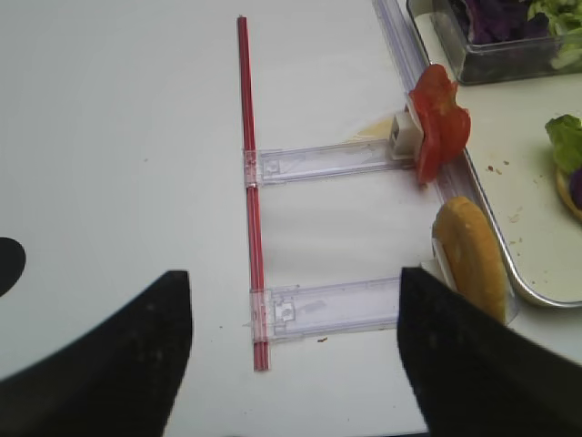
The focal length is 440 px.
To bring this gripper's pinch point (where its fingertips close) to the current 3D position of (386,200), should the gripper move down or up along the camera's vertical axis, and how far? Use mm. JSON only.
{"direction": "up", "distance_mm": 25}

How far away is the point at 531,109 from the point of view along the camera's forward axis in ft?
1.380

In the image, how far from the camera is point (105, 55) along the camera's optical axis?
1.671 feet

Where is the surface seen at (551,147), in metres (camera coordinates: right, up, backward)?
(0.228, 0.045, -0.395)

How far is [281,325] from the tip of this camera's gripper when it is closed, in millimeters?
218

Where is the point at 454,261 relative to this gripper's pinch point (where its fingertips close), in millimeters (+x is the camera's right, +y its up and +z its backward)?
(103, -13, -165)

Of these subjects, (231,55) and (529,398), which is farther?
(231,55)

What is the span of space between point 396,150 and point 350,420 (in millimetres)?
215

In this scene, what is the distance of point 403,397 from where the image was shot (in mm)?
297

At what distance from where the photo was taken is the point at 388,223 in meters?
0.368

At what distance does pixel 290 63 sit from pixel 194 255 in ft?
0.783

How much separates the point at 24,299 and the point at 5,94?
0.252 metres

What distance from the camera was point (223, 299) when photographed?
1.124 feet

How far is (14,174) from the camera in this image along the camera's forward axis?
42.3 centimetres

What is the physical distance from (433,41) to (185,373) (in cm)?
40.7

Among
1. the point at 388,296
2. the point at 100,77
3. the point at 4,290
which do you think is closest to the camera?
the point at 388,296

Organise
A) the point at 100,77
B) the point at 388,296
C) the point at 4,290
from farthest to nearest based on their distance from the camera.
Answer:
the point at 100,77
the point at 4,290
the point at 388,296

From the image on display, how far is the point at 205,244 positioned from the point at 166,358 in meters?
0.272

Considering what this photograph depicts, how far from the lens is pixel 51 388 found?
65mm

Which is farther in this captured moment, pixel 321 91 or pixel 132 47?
pixel 132 47

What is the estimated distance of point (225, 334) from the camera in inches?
12.91

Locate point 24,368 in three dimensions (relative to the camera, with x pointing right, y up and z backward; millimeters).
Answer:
(-193, -123, -323)

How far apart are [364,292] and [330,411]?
0.085 m

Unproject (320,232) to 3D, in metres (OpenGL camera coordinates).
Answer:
(0.024, -0.029, -0.368)

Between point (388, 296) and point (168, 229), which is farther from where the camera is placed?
point (168, 229)

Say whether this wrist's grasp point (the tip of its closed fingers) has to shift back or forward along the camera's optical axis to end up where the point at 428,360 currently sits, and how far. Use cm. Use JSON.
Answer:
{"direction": "back", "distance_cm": 2.3}

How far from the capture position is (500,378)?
67mm
